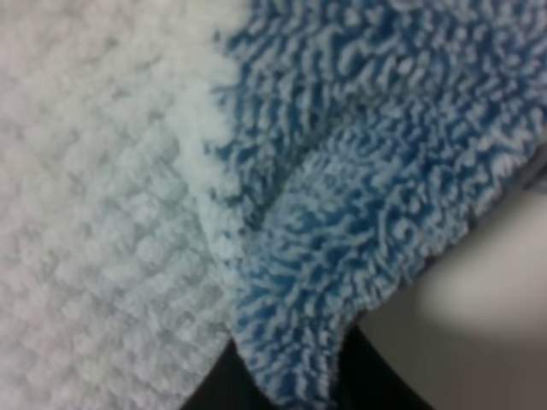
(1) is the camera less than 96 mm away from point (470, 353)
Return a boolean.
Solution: False
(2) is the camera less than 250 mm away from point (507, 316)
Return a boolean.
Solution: True
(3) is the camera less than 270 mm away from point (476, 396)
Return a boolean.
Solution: True
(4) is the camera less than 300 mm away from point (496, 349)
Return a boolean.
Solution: True
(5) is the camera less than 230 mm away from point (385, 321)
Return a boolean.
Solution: True
